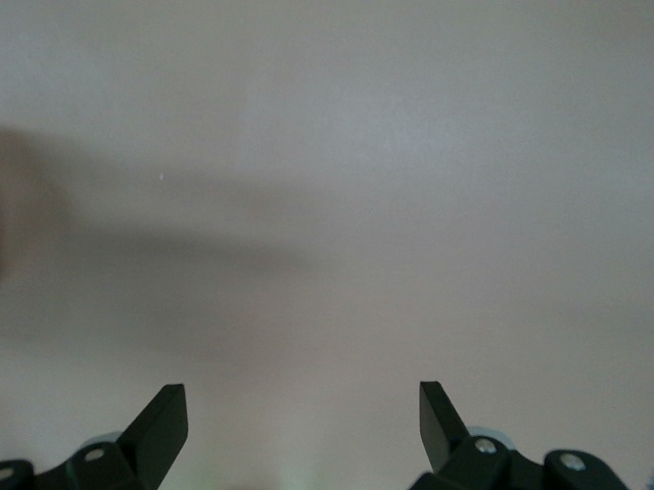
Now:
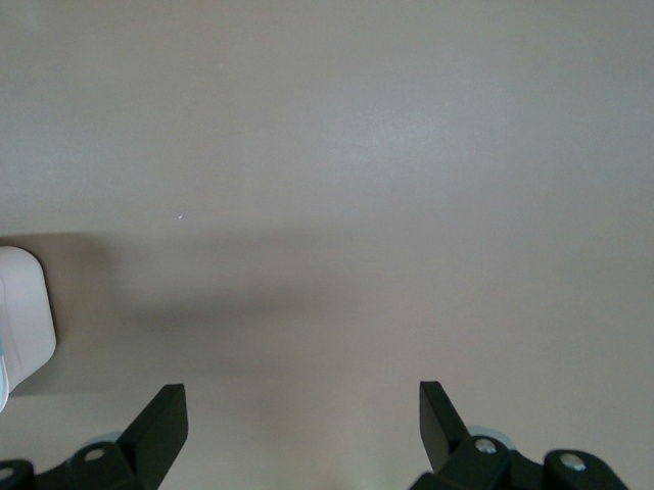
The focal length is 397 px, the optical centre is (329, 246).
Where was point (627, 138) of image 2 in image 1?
[633, 203]
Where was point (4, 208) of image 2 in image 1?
out of view
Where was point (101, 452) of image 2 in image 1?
on the gripper
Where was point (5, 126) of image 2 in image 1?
out of view
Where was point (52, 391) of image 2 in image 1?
out of view
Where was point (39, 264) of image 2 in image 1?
out of view
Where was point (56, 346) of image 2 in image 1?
out of view
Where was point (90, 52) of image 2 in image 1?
out of view
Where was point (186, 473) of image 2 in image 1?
hidden
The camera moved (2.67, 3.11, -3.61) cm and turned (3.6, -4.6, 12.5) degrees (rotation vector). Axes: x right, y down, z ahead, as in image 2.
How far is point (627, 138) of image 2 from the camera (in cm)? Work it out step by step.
Same point in image 1: (633, 203)
Lens distortion: small
Corrected for the turn = (633, 203) rotated by (-3.6, 4.6, -12.5) degrees = (668, 154)
Parallax in x = 668 - 627 = 41 px
Pixels from centre = 668 - 329 = 339 px
Depth = (focal length * move right - pixels from centre * move ahead) / parallax = (397 * 2.67 - 339 * (-3.61)) / 41 = (1059.99 - (-1223.79)) / 41 = 2283.78 / 41 = 55.7 cm
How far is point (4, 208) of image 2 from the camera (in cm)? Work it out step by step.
Same point in image 1: out of view, so can't triangulate
Depth: about 59.1 cm
